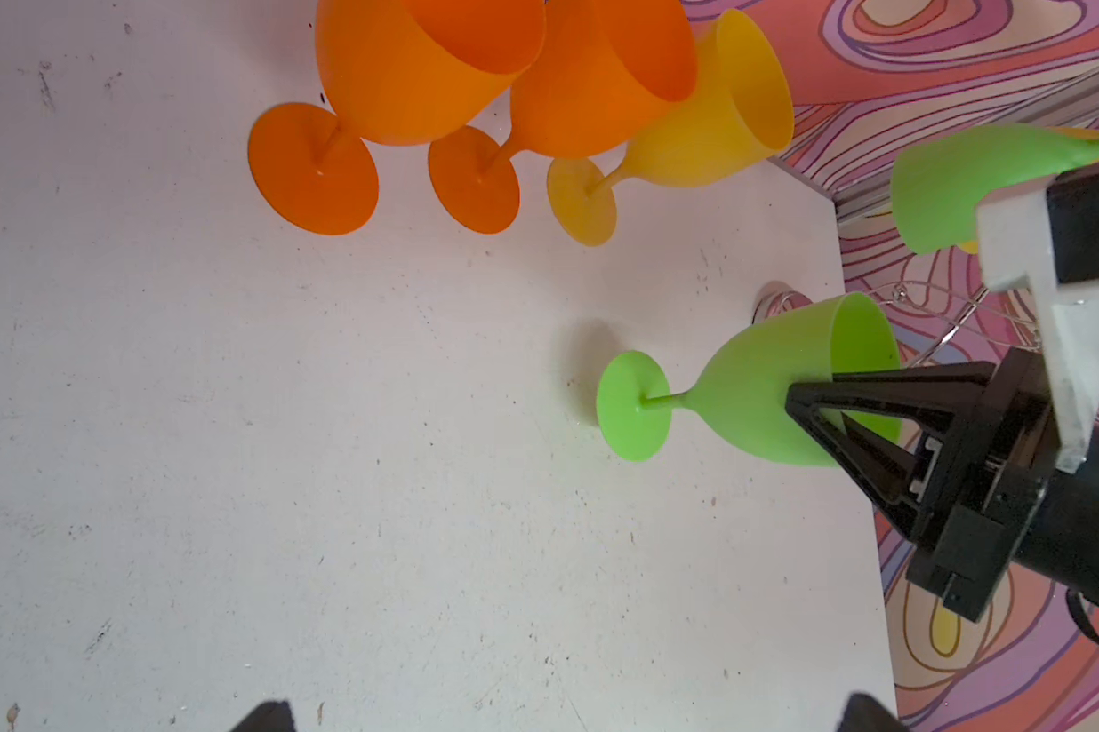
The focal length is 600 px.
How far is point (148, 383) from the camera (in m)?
0.286
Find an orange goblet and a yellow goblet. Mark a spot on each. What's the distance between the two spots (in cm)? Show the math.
Orange goblet: at (388, 43), depth ≈ 22.4 cm
Yellow goblet: at (725, 129), depth ≈ 35.9 cm
Difference in the image plane ≈ 16.7 cm
Depth difference = 35.9 − 22.4 = 13.5 cm
Distance = √(difference in the image plane² + depth difference²) = √(16.7² + 13.5²) = 21.5 cm
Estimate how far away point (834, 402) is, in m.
0.274
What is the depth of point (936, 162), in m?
0.461
